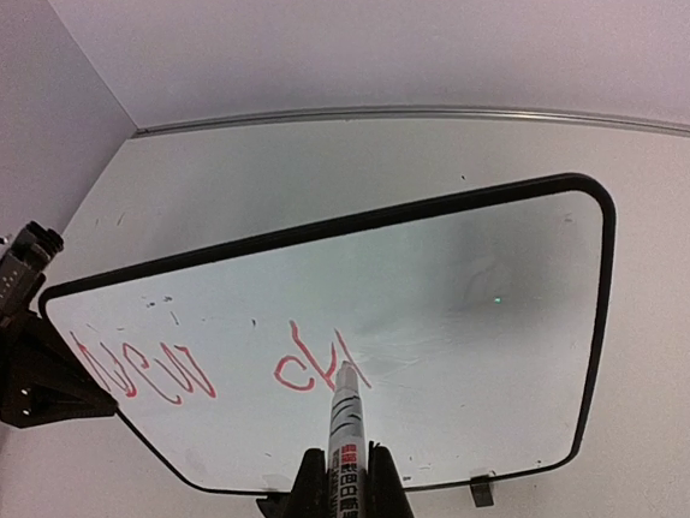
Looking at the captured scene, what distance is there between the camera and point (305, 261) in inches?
6.51

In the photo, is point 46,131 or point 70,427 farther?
point 46,131

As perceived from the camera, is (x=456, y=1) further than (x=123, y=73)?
No

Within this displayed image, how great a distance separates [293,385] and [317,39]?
1.485ft

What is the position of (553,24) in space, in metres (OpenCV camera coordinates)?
(0.232, -0.261, 0.371)

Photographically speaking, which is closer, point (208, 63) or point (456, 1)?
point (456, 1)

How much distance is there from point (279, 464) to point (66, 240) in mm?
576

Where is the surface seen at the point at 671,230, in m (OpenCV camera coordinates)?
(0.322, -0.028, 0.321)

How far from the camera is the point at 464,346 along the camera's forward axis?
0.182 metres

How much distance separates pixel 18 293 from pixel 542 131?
51.9 cm

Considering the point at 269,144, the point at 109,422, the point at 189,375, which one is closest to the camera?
the point at 189,375

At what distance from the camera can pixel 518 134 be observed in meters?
0.444

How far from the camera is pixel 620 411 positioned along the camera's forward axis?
25.7 centimetres

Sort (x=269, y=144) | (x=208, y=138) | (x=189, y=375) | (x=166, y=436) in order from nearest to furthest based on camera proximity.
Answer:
(x=189, y=375)
(x=166, y=436)
(x=269, y=144)
(x=208, y=138)

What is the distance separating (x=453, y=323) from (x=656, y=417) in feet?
0.747

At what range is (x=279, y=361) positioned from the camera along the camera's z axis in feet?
0.651

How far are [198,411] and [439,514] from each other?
18.7cm

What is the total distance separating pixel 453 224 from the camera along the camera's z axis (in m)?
0.149

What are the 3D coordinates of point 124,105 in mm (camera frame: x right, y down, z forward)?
(-442, -307, 711)

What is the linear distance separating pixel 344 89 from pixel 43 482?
0.653 m

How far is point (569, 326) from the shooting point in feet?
0.562

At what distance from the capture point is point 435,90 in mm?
509

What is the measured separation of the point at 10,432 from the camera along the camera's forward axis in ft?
1.346
